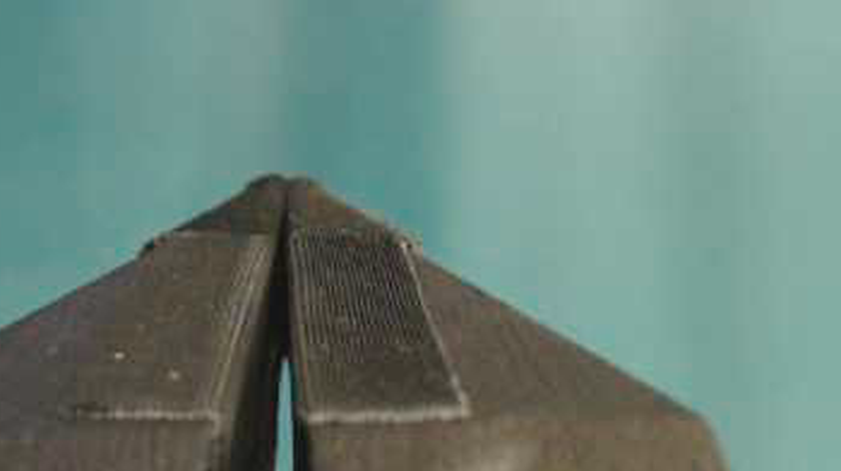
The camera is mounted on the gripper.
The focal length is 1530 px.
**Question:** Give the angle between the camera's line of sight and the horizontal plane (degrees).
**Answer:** around 75°

